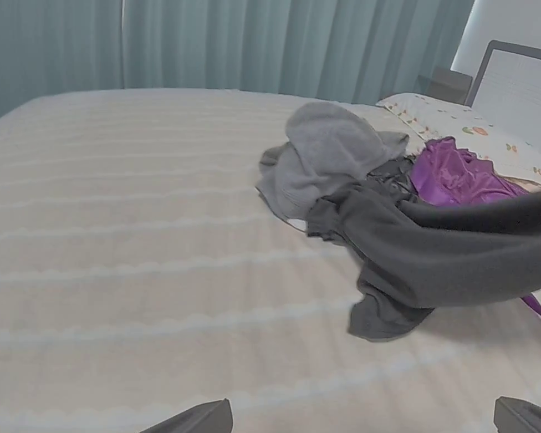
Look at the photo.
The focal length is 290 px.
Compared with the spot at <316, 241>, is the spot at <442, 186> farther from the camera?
yes

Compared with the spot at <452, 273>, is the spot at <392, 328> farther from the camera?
yes

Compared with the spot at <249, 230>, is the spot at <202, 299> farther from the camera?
no

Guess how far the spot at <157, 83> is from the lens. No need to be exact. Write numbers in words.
one hundred forty-six centimetres

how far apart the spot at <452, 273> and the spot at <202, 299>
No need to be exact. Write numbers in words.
twenty-two centimetres

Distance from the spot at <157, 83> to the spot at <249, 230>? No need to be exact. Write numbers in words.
one hundred forty-two centimetres

